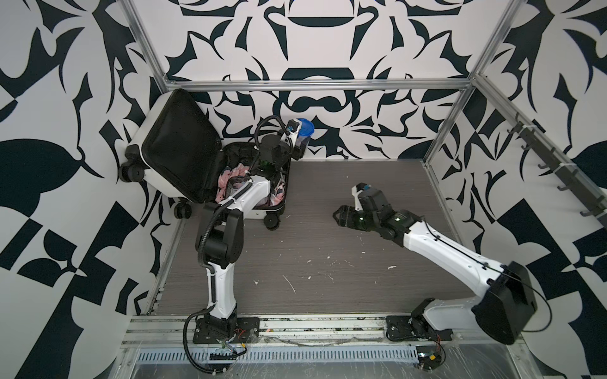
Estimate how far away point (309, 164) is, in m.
1.259
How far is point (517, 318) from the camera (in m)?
0.431
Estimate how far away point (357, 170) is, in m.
1.273
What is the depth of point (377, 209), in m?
0.622
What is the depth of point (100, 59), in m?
0.704
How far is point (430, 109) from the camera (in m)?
1.063
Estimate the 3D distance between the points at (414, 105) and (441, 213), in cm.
49.5
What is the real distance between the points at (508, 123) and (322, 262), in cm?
76.9
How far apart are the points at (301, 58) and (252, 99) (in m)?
0.269
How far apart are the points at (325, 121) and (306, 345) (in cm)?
87.8
